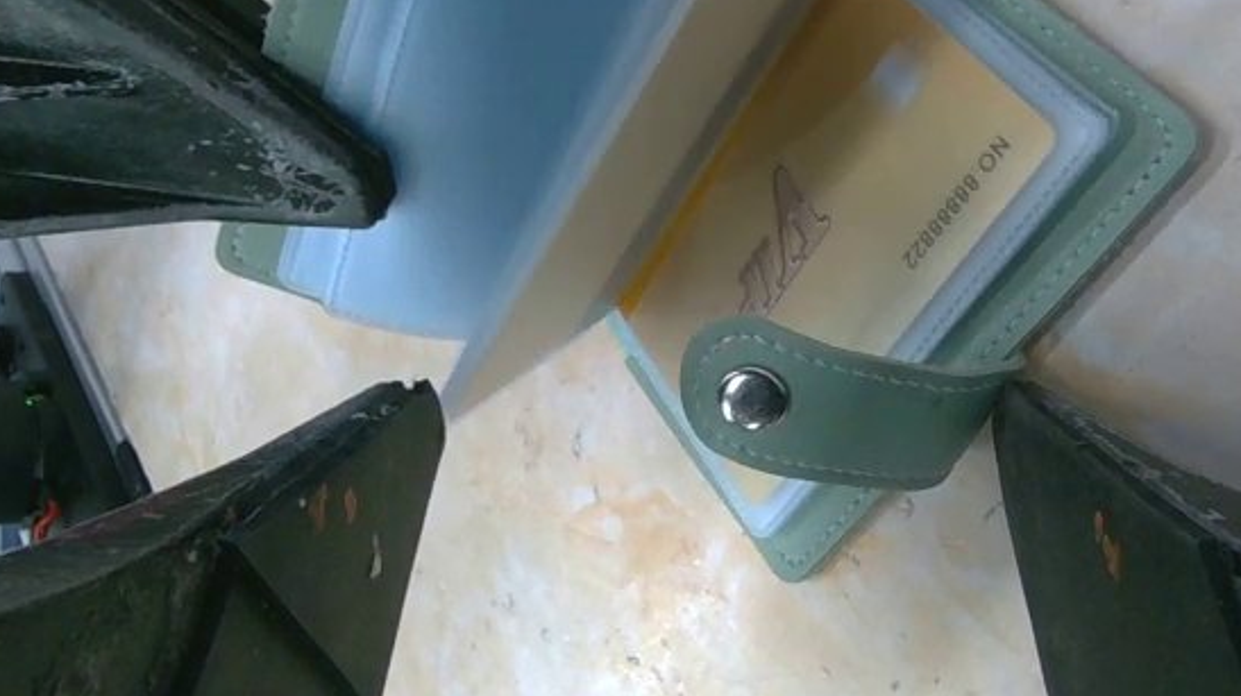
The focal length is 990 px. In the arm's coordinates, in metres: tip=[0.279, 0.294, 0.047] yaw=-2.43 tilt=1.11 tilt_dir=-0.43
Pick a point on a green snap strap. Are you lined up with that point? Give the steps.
Green snap strap: pixel (815, 411)
Where the gripper would land if lowered straight down: (833, 397)
Offset right in the picture ~ 0.021 m
Offset up in the picture ~ 0.000 m
Picture right, in the arm's axes = (cos(yaw), sin(yaw)) = (cos(-2.43), sin(-2.43)) = (-0.757, -0.653)
Picture up, in the arm's axes = (-sin(yaw), cos(yaw)) = (0.653, -0.757)
Move = offset right * picture right + offset up * picture up = 0.021 * (-0.757, -0.653) + 0.000 * (0.653, -0.757) = (-0.016, -0.014) m
Target = tip + move = (0.279, 0.294) + (-0.016, -0.014) = (0.263, 0.280) m
Distance to move = sqrt((-0.016)**2 + (-0.014)**2) = 0.021 m
Lined up (within 0.02 m)? 0.021 >= 0.02, so no
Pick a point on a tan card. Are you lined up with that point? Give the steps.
Tan card: pixel (883, 150)
Where the gripper would land if lowered straight down: (833, 397)
Offset right in the picture ~ 0.017 m
Offset up in the picture ~ 0.041 m
Picture right, in the arm's axes = (cos(yaw), sin(yaw)) = (cos(-2.43), sin(-2.43)) = (-0.757, -0.653)
Picture up, in the arm's axes = (-sin(yaw), cos(yaw)) = (0.653, -0.757)
Move = offset right * picture right + offset up * picture up = 0.017 * (-0.757, -0.653) + 0.041 * (0.653, -0.757) = (0.014, -0.042) m
Target = tip + move = (0.279, 0.294) + (0.014, -0.042) = (0.293, 0.252) m
Distance to move = sqrt(0.014**2 + (-0.042)**2) = 0.044 m
Lined up (within 0.02 m)? 0.044 >= 0.02, so no
